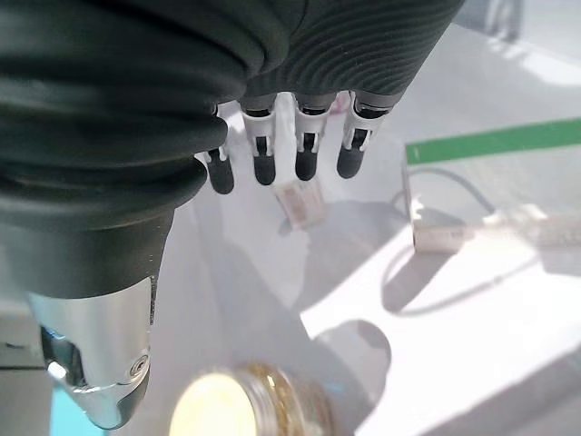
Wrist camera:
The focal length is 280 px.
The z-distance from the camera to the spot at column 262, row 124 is 0.148 metres.
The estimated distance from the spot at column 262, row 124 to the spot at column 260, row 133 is 0.006 metres.
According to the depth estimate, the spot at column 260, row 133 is 0.153 metres from the camera.
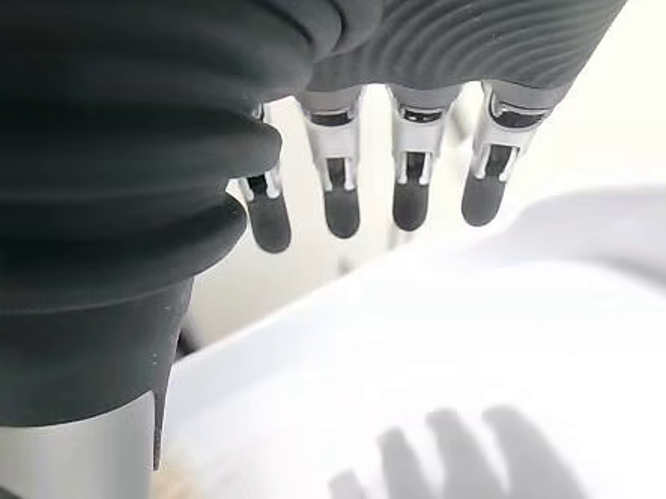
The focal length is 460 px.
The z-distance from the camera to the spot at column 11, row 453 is 0.064 metres.
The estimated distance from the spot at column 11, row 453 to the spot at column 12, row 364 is 0.015 metres.
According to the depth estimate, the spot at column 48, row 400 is 0.062 metres from the camera.
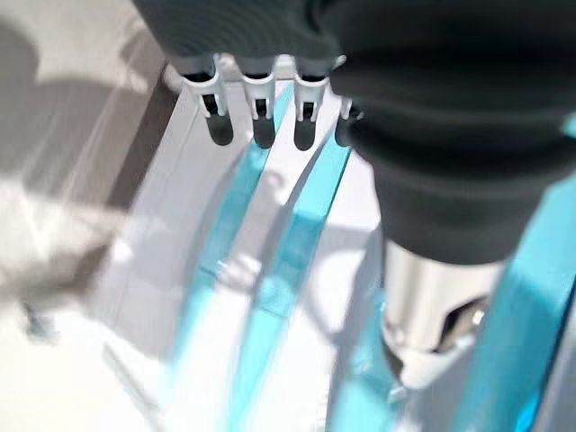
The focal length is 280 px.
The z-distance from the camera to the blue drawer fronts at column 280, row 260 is 0.269 metres.
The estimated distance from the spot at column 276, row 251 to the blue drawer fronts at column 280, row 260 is 0.011 metres.
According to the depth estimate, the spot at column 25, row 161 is 0.454 metres from the camera.
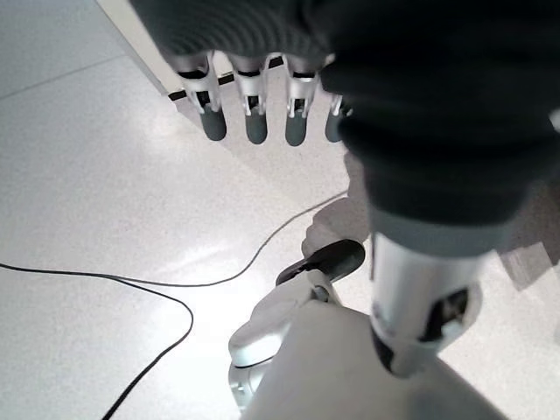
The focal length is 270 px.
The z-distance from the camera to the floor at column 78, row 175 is 0.650 metres.
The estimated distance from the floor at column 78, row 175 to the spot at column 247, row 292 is 0.496 metres.
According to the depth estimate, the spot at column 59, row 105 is 0.685 metres from the camera.
